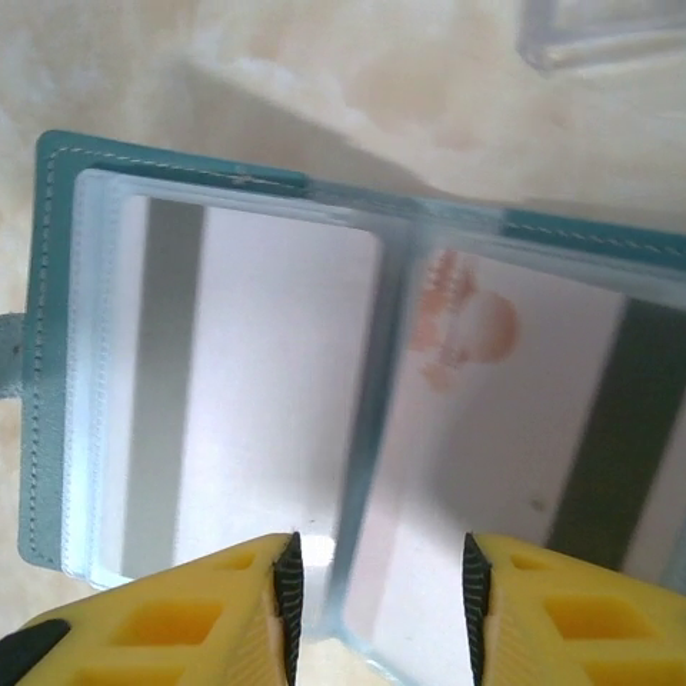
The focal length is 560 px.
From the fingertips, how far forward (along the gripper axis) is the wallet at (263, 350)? Approx. 3.4 centimeters.
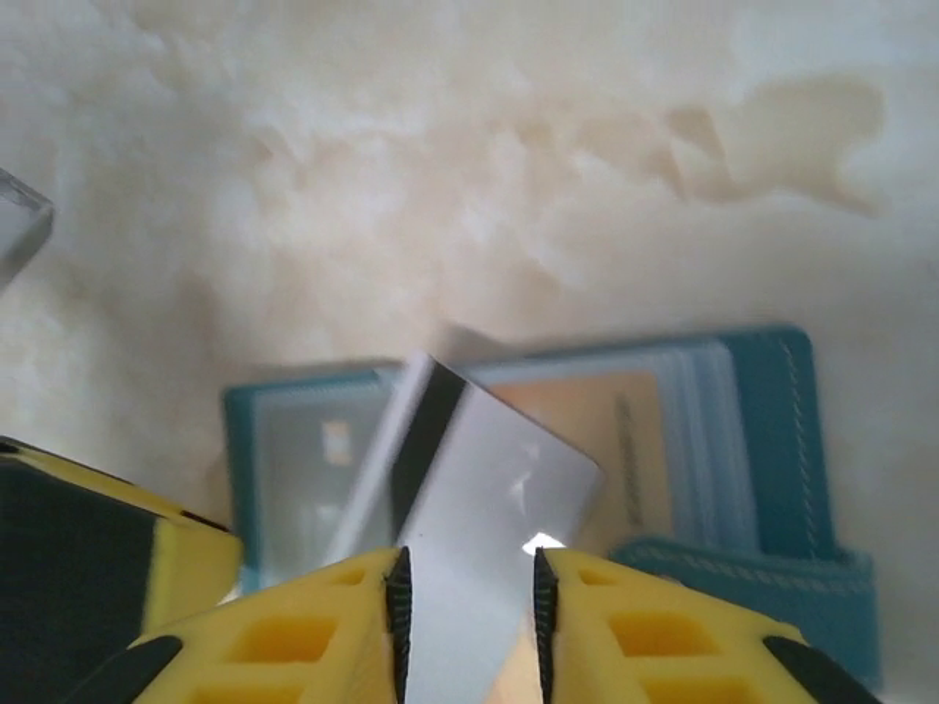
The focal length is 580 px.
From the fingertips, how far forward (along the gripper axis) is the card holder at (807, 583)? Approx. 1.0 centimeters.
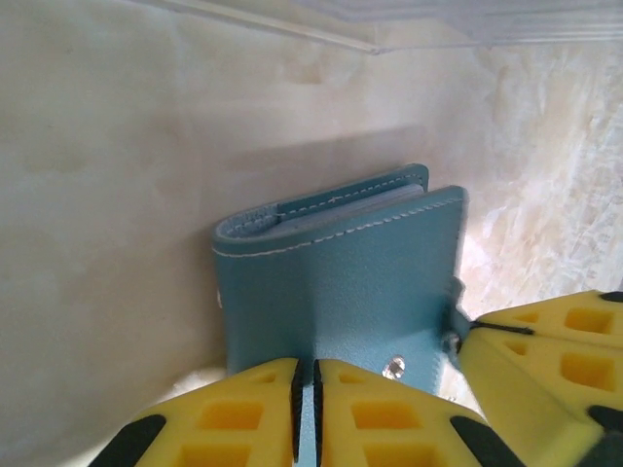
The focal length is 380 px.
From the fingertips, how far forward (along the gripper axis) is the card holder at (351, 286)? Approx. 0.9 centimeters.
